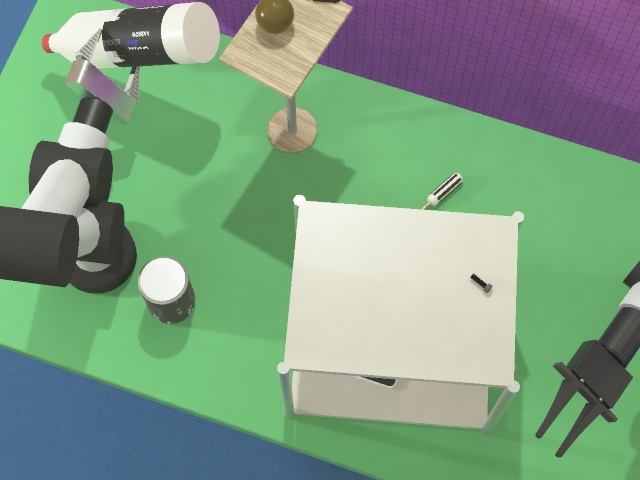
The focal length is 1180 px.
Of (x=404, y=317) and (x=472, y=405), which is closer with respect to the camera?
(x=404, y=317)

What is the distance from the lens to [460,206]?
6.157 feet

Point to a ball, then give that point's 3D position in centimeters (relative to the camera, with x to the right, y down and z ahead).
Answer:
[274, 15], at (-6.1, -30.2, 158.4)

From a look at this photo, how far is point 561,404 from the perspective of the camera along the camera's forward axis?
1430 millimetres

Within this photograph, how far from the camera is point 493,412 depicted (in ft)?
5.319

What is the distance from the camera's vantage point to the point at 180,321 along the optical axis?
180.6 centimetres

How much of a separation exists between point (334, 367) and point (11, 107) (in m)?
0.785

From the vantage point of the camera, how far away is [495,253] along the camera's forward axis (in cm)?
155.3

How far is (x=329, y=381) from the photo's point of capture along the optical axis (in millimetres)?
1766

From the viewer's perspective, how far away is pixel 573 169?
189.8 centimetres

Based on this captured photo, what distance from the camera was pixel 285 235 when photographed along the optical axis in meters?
1.861

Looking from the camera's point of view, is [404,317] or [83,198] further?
[83,198]

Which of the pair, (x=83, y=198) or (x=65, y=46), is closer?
(x=83, y=198)

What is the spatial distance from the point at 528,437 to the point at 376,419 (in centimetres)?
22.7

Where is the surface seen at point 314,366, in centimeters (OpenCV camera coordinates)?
(-0.7, 16.1, 150.1)

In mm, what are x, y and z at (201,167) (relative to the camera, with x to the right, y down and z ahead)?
(-191, -117, 1902)

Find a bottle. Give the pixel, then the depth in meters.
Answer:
(142, 35), 1.729 meters

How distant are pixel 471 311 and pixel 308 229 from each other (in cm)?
24.0

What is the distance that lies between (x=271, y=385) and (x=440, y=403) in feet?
0.835
